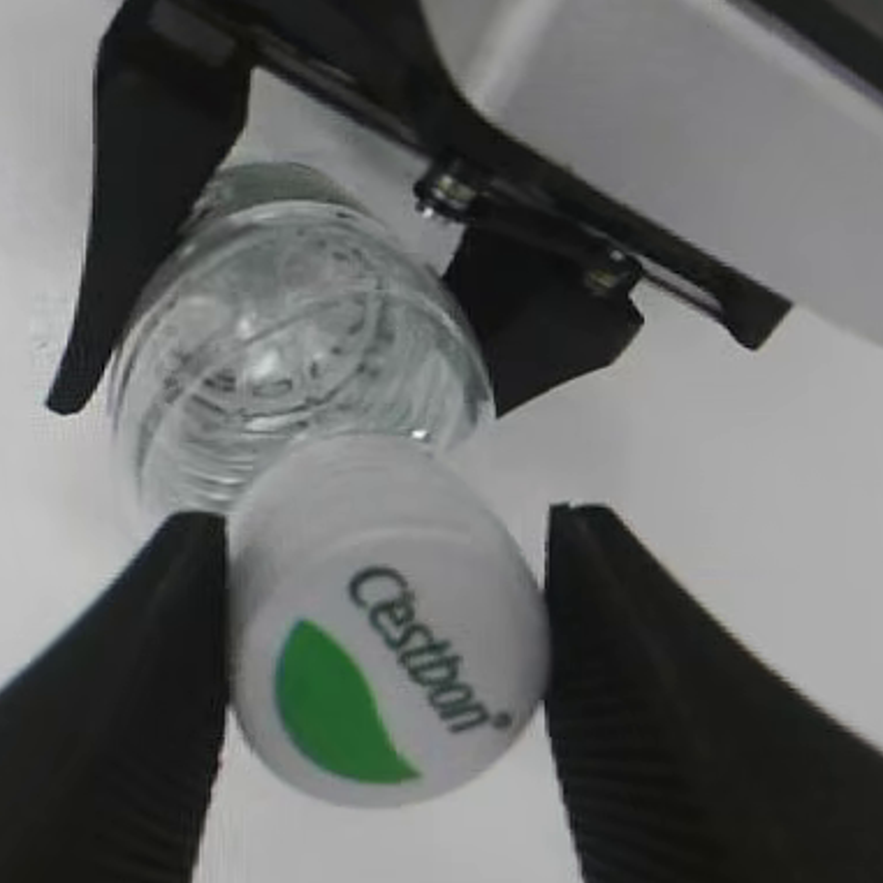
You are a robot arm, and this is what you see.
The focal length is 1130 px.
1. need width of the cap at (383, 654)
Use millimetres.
29
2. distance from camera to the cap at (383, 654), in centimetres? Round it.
10
